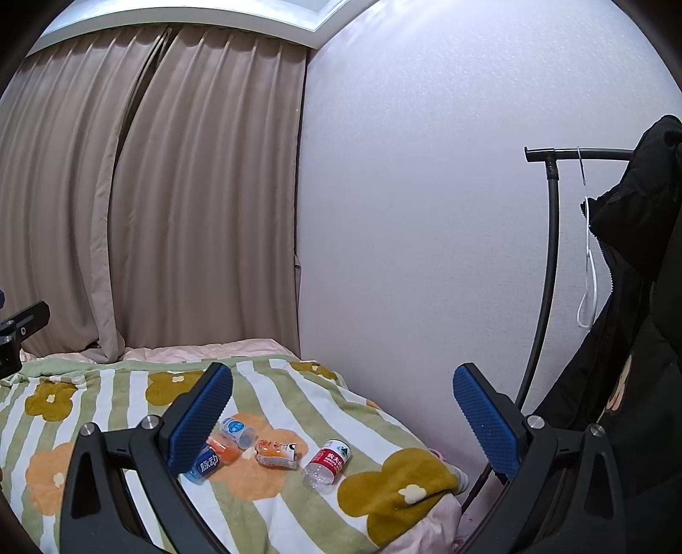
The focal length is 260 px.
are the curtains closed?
Yes, they're drawn nearly all the way across.
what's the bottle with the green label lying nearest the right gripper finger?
There's no green label there; the bottle on the right of the group has a red label.
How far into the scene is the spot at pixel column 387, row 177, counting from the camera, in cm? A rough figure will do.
82 cm
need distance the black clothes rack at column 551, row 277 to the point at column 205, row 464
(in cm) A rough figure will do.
68 cm
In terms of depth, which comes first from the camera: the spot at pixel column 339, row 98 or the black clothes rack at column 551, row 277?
the black clothes rack at column 551, row 277
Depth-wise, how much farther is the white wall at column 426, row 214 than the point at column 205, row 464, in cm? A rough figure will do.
30 cm
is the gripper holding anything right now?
no, it's empty
